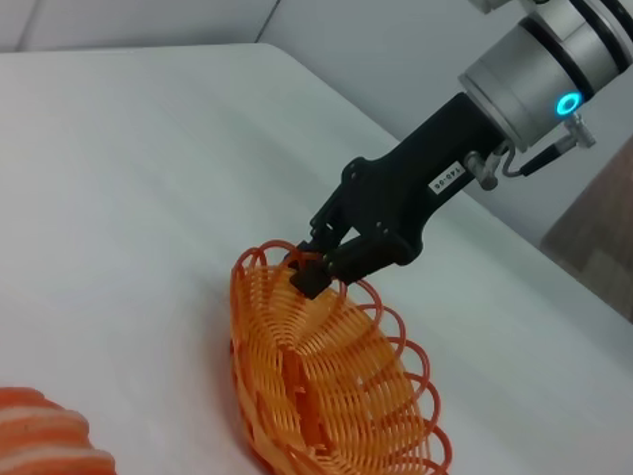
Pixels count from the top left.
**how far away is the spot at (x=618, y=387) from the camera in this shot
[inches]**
Estimated at 27.1 in.

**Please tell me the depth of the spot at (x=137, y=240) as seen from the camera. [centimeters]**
Maybe 49.7 cm.

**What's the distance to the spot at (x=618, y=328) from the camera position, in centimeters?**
I'd say 79.2 cm.

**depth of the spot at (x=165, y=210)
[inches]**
Roughly 21.2 in from the viewpoint.

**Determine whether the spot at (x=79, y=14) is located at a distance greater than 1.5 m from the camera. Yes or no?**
No.

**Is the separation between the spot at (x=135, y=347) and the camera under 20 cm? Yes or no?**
No.

